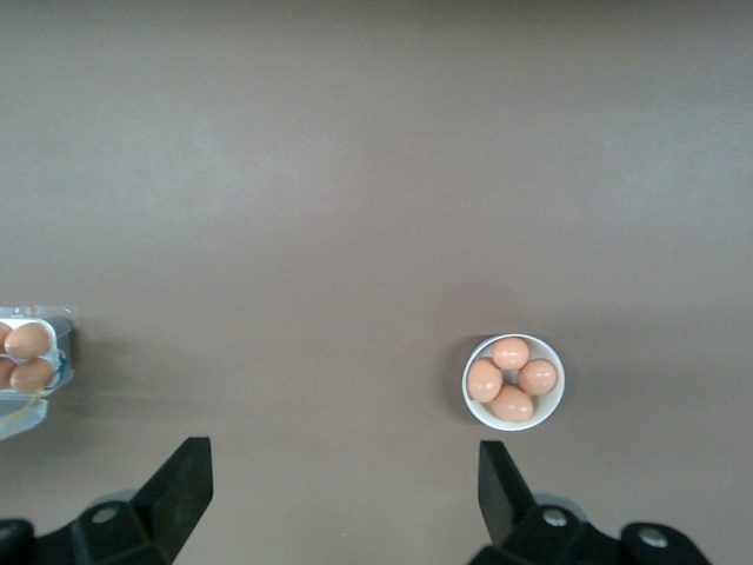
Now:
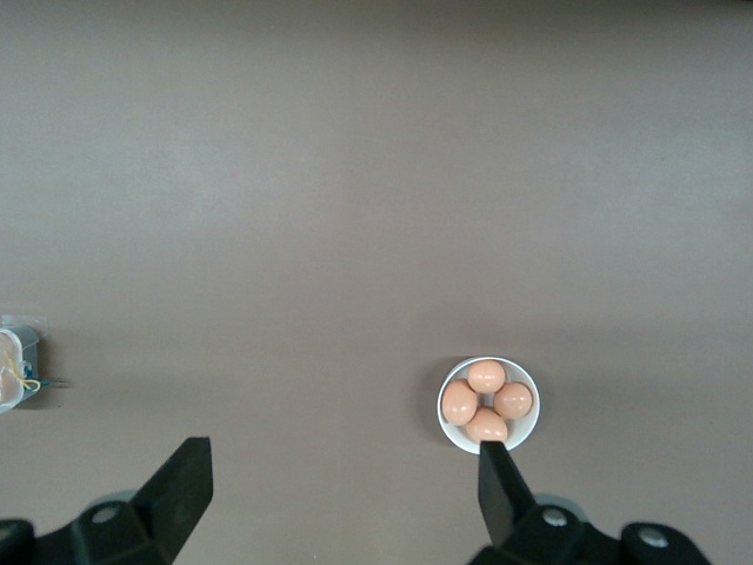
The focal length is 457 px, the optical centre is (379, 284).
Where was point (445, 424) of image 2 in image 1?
[471, 401]
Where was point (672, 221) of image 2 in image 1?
[693, 196]
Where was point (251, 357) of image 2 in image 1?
[277, 341]
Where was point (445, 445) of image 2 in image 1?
[471, 423]
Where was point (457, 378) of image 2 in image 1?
[481, 356]
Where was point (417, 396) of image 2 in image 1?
[441, 375]
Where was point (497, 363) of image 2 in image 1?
[520, 340]
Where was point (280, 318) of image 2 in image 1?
[305, 302]
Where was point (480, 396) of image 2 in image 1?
[505, 373]
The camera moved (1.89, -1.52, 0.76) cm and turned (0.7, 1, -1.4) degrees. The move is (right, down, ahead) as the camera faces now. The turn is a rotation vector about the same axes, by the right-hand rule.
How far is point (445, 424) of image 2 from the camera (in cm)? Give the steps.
Match in image 1: (471, 401)
Lens distortion: small
Without the rotation = (471, 401) rotated by (-0.7, -1, 1.4) degrees = (460, 409)
Shift in x = 460 - 445 = 15 px
Pixels from centre = 460 - 379 = 81 px
Depth = (focal length * move right - pixels from centre * move ahead) / shift = (457 * 1.89 - 81 * 0.76) / 15 = (863.73 - 61.56) / 15 = 802.17 / 15 = 53.5 cm
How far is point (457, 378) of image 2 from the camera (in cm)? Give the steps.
Match in image 1: (481, 356)
Lens distortion: small
Without the rotation = (481, 356) rotated by (-0.7, -1, 1.4) degrees = (471, 364)
Shift in x = 471 - 457 = 14 px
Pixels from centre = 471 - 379 = 92 px
Depth = (focal length * move right - pixels from centre * move ahead) / shift = (457 * 1.89 - 92 * 0.76) / 14 = (863.73 - 69.92) / 14 = 793.81 / 14 = 56.7 cm
